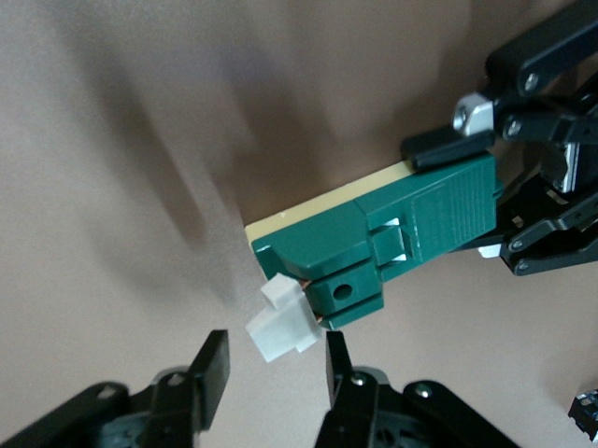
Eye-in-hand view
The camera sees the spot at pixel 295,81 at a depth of 15.0 cm.
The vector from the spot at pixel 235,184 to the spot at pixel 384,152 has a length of 7.3 cm.
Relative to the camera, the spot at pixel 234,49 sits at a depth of 13.9 cm.
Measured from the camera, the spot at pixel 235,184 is 16.5 cm away.
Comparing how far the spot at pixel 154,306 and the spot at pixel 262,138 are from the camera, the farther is the spot at pixel 154,306.
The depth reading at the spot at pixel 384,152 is 17.6 cm.
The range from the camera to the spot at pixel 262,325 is 14.5 cm.
